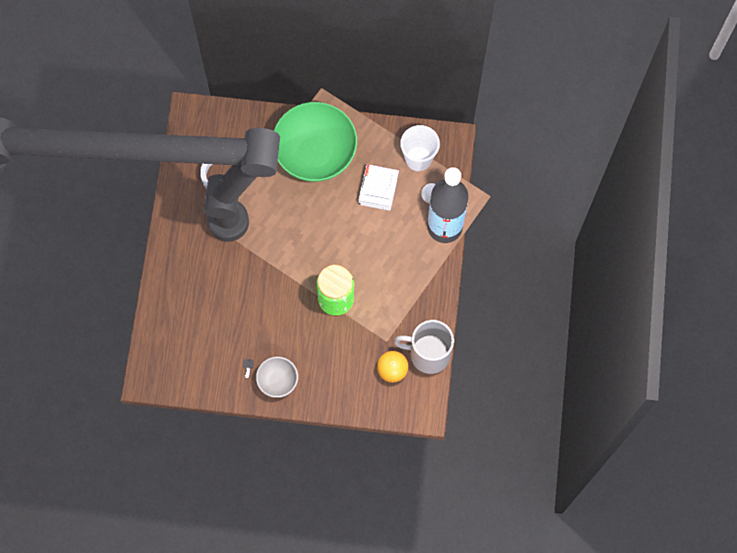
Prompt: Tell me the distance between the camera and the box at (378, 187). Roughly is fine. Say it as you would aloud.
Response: Eleven feet

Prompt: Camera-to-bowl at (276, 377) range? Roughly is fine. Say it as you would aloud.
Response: Ten feet

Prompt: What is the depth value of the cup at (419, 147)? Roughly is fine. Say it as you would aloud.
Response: Eleven feet

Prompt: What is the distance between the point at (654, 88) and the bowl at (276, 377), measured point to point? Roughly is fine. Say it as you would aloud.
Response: Three feet

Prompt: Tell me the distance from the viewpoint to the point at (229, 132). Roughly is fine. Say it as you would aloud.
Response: Eleven feet

